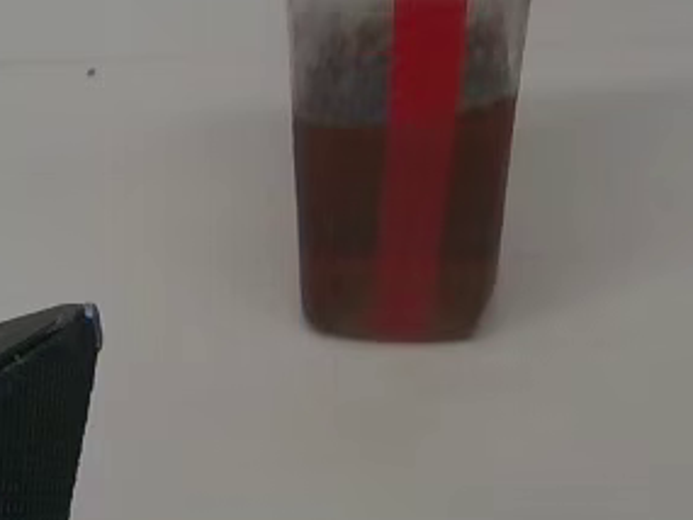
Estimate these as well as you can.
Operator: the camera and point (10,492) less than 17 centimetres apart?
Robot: yes
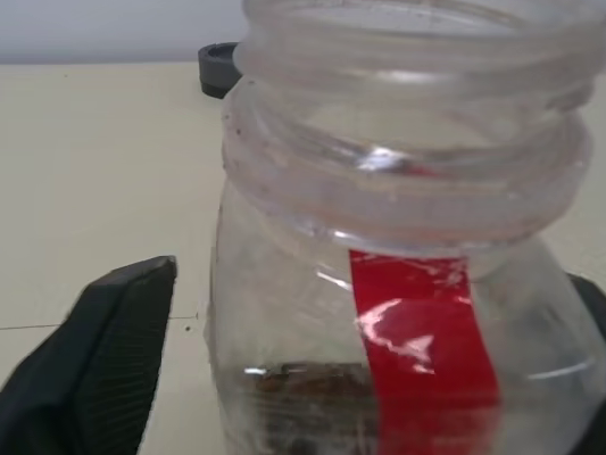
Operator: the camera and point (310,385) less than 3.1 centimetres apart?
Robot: no
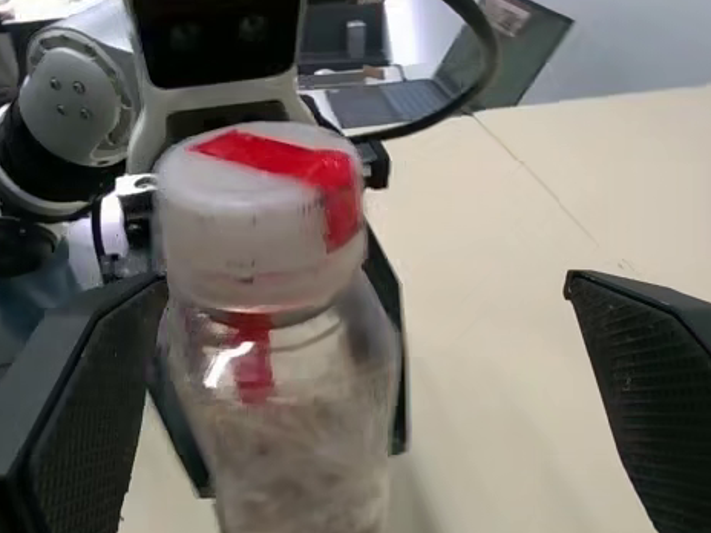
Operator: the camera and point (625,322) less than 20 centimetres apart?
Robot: yes
